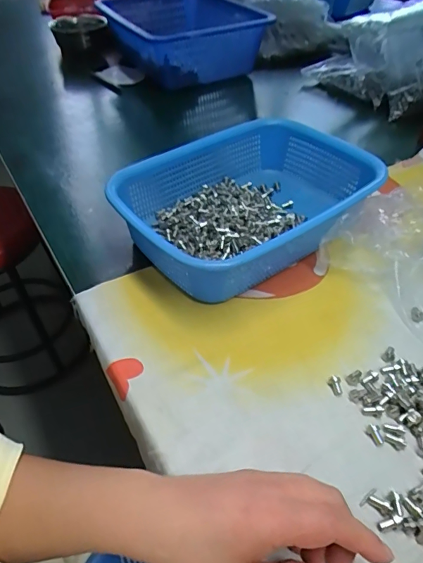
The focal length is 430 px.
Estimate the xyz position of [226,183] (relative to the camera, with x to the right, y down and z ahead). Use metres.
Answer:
(0.020, -0.131, 0.571)

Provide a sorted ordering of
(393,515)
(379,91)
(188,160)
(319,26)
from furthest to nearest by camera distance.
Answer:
(319,26), (379,91), (188,160), (393,515)

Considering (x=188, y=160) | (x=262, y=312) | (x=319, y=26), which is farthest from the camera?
(x=319, y=26)

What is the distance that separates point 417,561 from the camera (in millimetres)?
272

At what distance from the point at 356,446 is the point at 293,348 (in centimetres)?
9.9

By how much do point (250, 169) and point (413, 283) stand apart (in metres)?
0.26

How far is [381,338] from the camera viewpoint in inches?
15.62

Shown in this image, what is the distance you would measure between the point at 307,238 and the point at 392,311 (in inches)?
4.27

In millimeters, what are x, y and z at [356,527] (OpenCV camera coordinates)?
(82, 139, 239)

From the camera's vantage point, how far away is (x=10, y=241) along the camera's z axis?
0.98 m

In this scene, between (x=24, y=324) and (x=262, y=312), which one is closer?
(x=262, y=312)

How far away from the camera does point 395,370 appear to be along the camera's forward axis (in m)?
0.37

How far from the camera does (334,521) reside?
237mm

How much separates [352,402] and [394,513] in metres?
0.09

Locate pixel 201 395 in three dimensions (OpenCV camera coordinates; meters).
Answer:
(-0.008, 0.096, 0.357)

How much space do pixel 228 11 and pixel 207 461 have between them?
0.92 meters

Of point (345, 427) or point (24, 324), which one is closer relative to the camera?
point (345, 427)

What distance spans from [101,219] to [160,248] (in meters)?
0.18

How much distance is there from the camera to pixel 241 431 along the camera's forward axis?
1.097 ft

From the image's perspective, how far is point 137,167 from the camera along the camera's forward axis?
0.49m

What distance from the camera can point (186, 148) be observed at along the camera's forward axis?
20.49 inches

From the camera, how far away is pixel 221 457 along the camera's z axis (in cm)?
31.9

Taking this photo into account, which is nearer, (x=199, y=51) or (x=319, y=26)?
(x=199, y=51)
